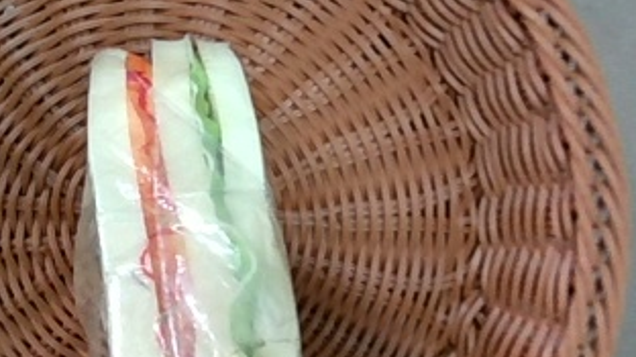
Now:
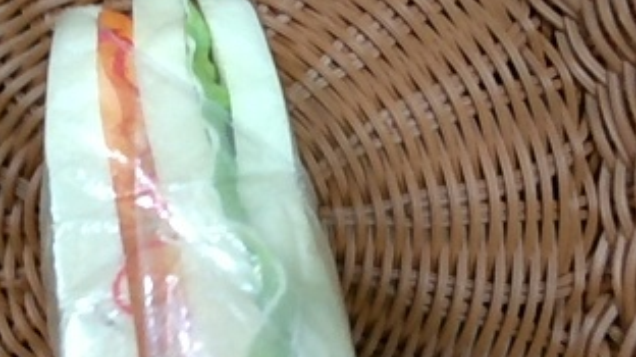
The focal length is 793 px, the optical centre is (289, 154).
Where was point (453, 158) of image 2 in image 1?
[375, 181]
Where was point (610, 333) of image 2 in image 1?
[477, 317]
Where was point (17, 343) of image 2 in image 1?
[35, 293]
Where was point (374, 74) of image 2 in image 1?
[322, 116]
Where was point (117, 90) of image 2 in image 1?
[141, 120]
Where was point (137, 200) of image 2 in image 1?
[156, 202]
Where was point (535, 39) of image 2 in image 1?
[442, 99]
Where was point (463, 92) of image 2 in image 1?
[387, 134]
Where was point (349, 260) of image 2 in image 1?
[293, 250]
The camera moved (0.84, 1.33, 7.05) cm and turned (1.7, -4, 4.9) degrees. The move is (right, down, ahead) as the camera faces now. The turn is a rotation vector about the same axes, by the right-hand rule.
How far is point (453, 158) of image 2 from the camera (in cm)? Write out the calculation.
Same point in image 1: (375, 181)
Lens distortion: small
Without the rotation = (375, 181) rotated by (-1.7, 4, -4.9) degrees = (435, 195)
Parallax in y = 195 - 158 = 37 px
Pixels from centre = 195 - 154 = 41 px
Depth = (focal length · move down - pixels from centre · move ahead) / parallax = (793 · 1.33 - 41 · 7.05) / 37 = (1054.69 - 289.05) / 37 = 765.64 / 37 = 20.7 cm
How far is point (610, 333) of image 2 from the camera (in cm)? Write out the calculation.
Same point in image 1: (477, 317)
Lens distortion: small
Without the rotation = (477, 317) rotated by (-1.7, 4, -4.9) degrees = (553, 326)
Parallax in x = 553 - 610 = -57 px
Pixels from centre = 553 - 289 = 264 px
Depth = (focal length · move right - pixels from centre · move ahead) / parallax = (793 · 0.84 - 264 · 7.05) / (-57) = (666.12 - 1861.2) / (-57) = -1195.08 / (-57) = 21.0 cm
